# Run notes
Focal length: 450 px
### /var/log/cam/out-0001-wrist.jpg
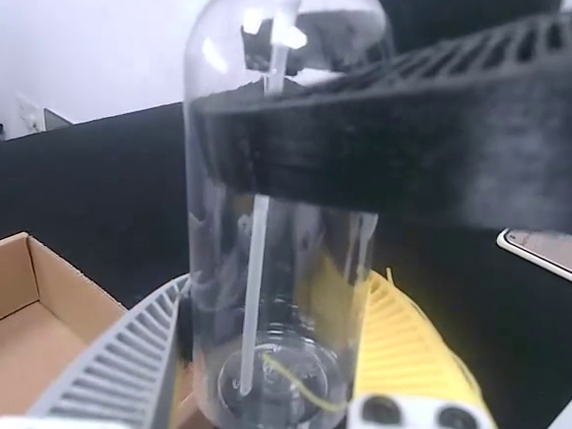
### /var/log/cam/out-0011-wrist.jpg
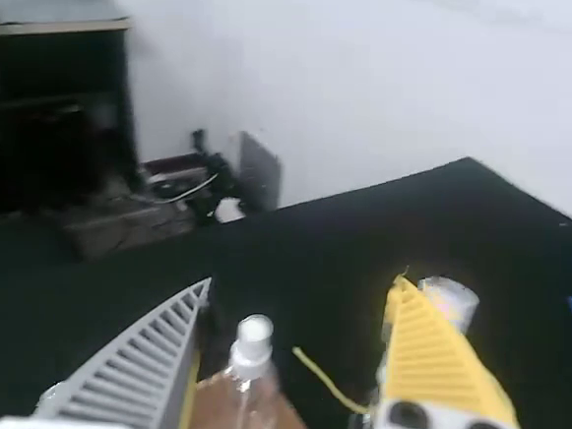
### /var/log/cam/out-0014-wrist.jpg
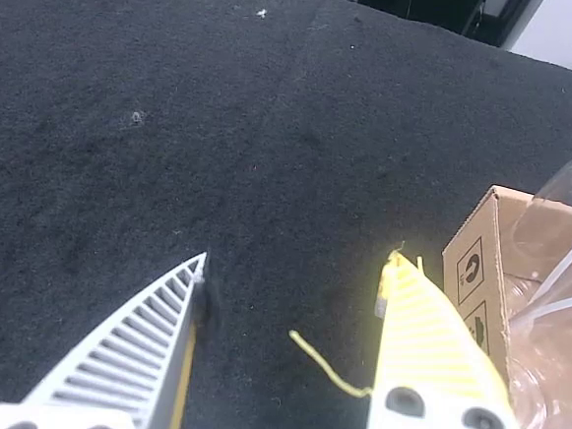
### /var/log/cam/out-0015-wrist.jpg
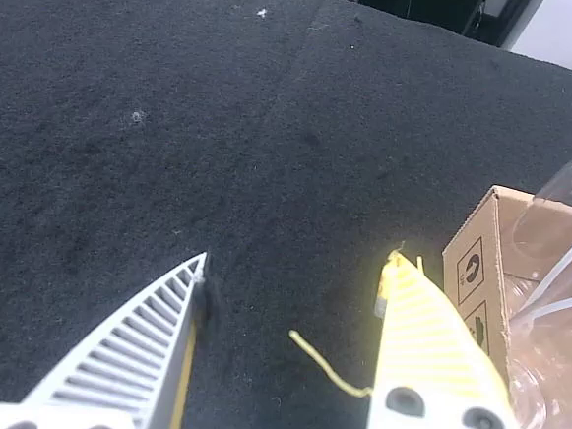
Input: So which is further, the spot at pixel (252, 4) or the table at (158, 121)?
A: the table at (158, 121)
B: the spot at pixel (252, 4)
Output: B
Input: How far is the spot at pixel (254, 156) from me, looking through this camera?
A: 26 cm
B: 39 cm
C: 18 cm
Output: A
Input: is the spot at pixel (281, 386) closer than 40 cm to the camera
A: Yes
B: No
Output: A
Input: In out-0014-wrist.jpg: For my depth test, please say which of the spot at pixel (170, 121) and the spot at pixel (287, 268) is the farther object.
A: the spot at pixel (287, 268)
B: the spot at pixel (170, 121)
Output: B
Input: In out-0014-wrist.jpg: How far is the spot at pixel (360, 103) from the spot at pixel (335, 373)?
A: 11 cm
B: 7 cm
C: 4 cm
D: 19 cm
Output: D
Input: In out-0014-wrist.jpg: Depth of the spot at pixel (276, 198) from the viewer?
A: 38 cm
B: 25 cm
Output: B
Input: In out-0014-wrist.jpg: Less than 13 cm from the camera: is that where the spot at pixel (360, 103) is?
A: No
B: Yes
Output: A
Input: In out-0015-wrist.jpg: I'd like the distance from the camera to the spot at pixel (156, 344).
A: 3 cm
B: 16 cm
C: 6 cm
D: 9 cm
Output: D
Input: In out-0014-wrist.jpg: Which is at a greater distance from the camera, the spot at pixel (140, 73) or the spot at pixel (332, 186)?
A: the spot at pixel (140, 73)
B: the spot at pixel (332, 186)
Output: A
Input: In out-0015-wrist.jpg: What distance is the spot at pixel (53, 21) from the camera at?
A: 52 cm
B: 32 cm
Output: B
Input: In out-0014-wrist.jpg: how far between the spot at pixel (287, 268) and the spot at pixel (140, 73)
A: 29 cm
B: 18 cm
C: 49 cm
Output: B
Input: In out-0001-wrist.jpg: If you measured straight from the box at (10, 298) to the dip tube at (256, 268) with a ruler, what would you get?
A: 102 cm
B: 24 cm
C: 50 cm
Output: B
